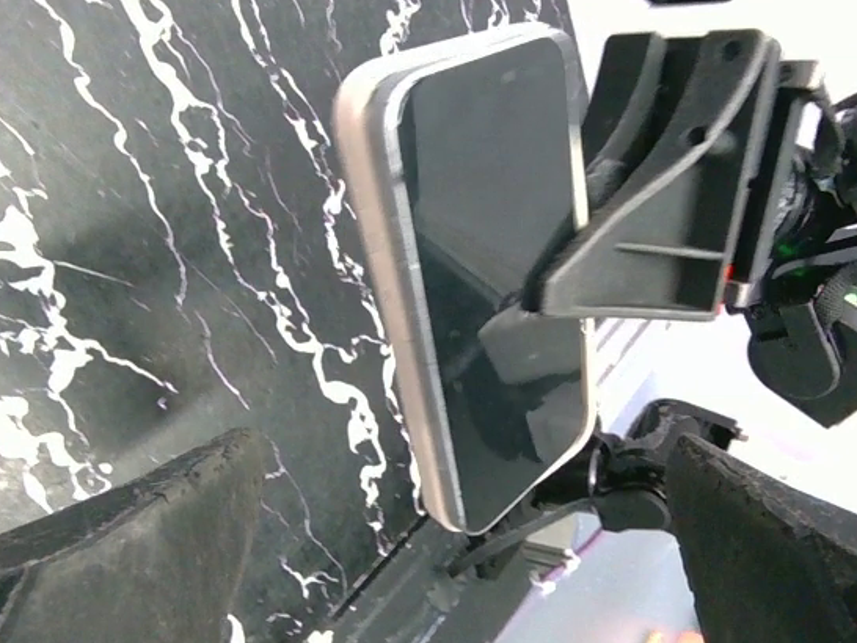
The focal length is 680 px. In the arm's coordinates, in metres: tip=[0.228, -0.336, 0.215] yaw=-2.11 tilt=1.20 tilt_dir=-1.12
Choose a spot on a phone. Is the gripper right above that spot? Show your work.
Phone: at (459, 110)
Spot straight below the gripper: (54, 409)
Error right in the picture ≈ 0.009 m
Error up in the picture ≈ 0.079 m
Picture right, in the arm's axes = (cos(yaw), sin(yaw)) = (cos(-2.11), sin(-2.11)) = (-0.513, -0.858)
Picture up, in the arm's axes = (-sin(yaw), cos(yaw)) = (0.858, -0.513)
Move = error right · picture right + error up · picture up = 0.009 · (-0.513, -0.858) + 0.079 · (0.858, -0.513) = (0.063, -0.048) m
Target = tip + move = (0.228, -0.336) + (0.063, -0.048) = (0.291, -0.384) m
Distance to move = √(0.063² + (-0.048)²) = 0.079 m
Lined up (within 0.02 m)? 0.079 ≥ 0.02, so no
